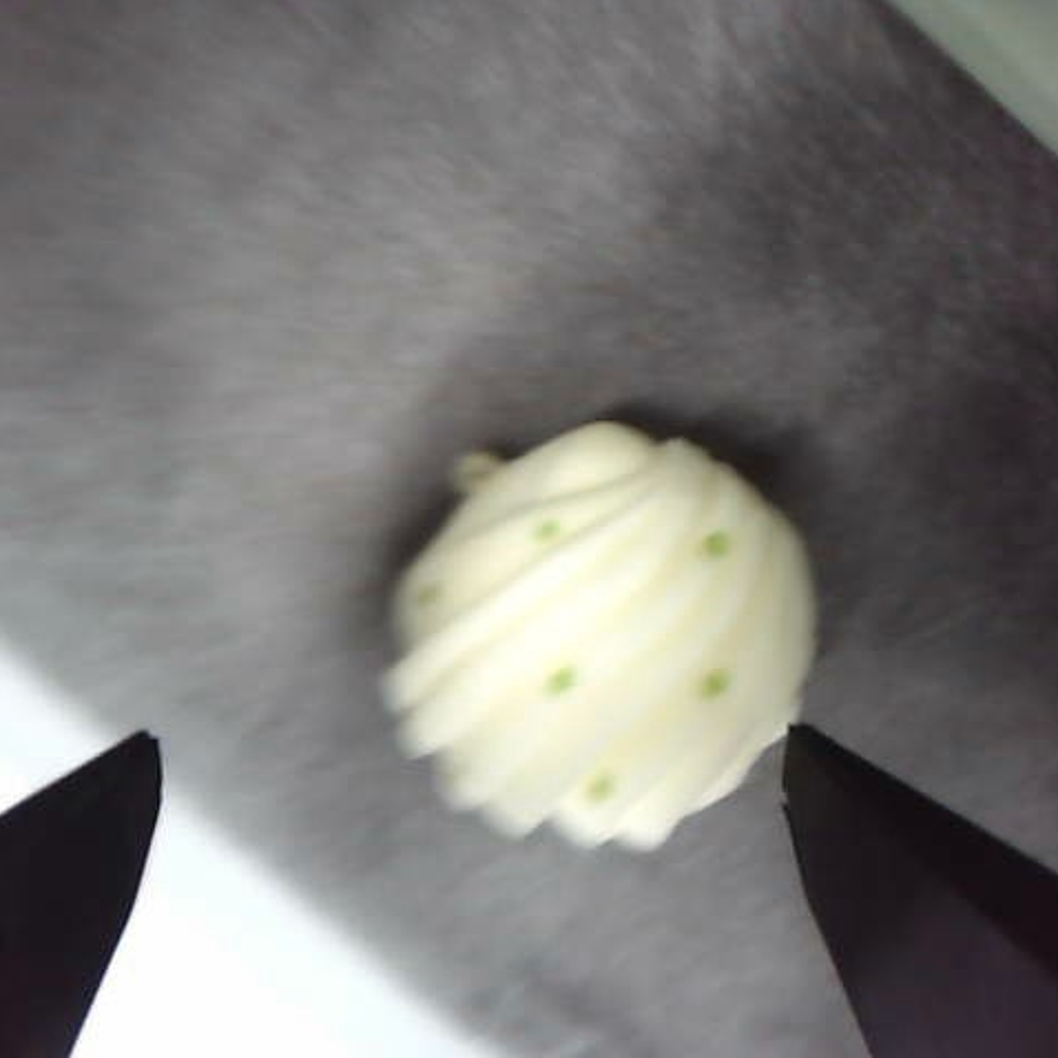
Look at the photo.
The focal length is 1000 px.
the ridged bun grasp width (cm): 6
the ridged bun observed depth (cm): 12
